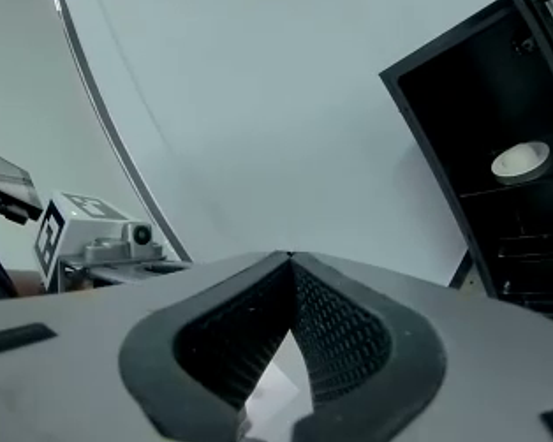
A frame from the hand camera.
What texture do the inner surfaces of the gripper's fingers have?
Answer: They are covered in a dark, bumpy, grid-like texture.
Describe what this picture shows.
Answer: A close-up from behind a gripper with dark fingers shows a pale surface, a dark open cabinet-like unit holding a round white object on the right, and a white box with black markings beside some equipment on the left.
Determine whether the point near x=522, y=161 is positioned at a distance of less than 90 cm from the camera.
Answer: yes
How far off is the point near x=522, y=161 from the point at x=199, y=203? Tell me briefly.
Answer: Around 83.8 cm, point to point.
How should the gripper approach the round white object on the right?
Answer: It should move in slowly through the open side of the dark unit, avoiding its frame, and grip the object gently by its rim.
